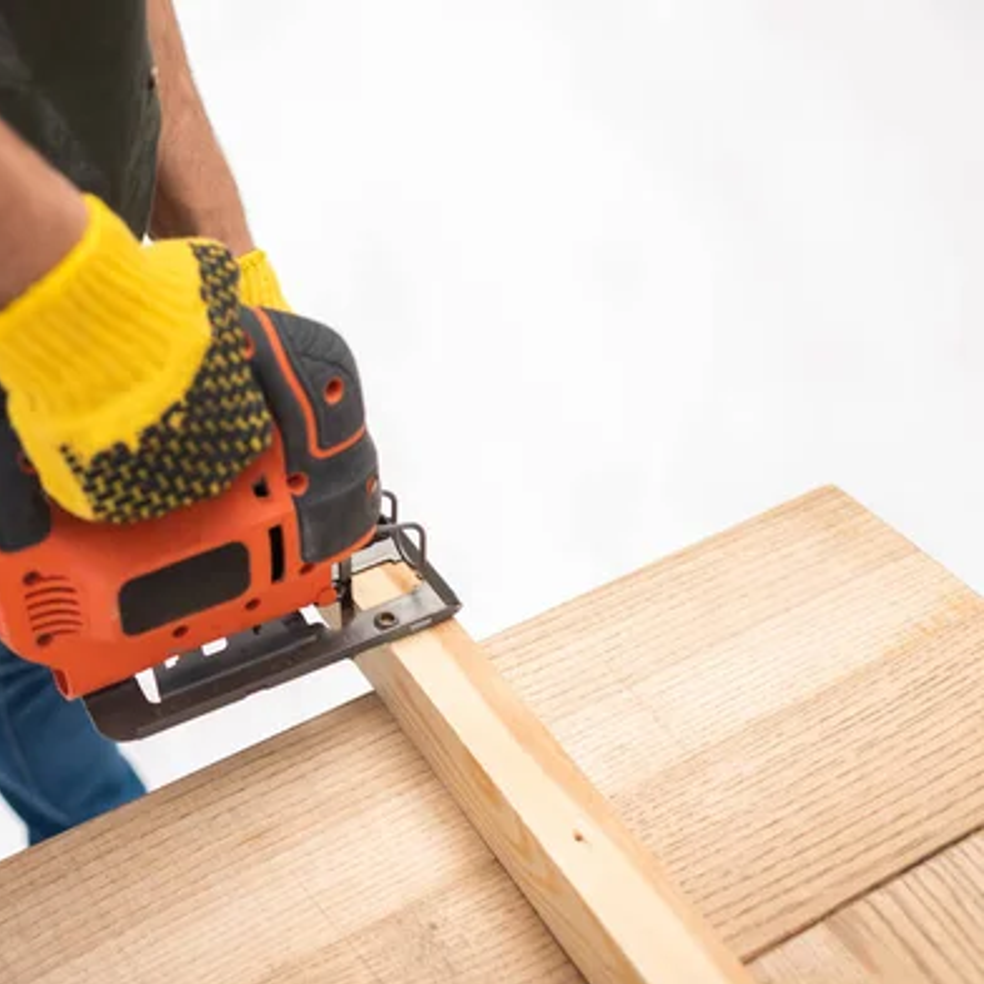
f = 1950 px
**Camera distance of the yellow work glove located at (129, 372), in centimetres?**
about 79.6 centimetres

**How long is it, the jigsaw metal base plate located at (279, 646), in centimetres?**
about 18.2 centimetres

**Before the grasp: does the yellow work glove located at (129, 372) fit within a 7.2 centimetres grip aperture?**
no

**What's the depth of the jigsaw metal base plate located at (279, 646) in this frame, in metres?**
about 0.973 metres

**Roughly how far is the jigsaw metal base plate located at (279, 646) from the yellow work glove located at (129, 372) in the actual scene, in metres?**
about 0.226 metres

